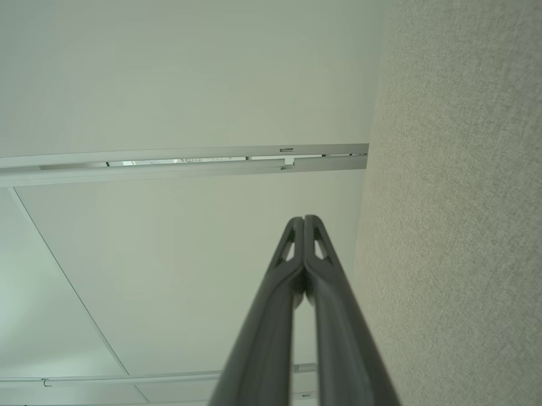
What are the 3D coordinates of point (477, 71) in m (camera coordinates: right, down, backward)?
(0.132, -0.084, -0.164)

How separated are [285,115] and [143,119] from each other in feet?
1.140

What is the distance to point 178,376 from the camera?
1.203 m

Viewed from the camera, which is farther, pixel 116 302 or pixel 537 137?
pixel 116 302

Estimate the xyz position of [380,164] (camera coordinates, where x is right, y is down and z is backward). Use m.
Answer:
(0.142, -0.049, -0.349)

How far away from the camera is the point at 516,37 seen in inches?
5.27

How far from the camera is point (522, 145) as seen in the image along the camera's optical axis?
0.135 meters

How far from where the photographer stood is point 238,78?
0.657 meters

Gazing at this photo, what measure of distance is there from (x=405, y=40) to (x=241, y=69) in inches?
17.91

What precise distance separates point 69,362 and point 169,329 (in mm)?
442

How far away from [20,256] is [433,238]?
1.086 meters

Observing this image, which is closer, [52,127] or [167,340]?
[52,127]

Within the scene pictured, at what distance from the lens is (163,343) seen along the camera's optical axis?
109.3cm

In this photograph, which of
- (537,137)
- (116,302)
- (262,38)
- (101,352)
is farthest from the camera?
(101,352)

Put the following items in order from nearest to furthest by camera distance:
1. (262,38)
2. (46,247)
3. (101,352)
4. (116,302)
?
(262,38)
(46,247)
(116,302)
(101,352)

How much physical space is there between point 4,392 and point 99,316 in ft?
2.516

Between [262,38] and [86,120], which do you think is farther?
[86,120]

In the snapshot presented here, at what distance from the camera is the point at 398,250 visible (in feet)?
0.945

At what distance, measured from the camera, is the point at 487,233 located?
0.530 feet

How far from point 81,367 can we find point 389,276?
4.361ft

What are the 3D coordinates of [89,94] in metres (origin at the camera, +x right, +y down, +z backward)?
(-0.422, -0.254, -0.673)

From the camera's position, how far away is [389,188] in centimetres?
31.4

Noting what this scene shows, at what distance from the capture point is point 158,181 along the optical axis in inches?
29.78
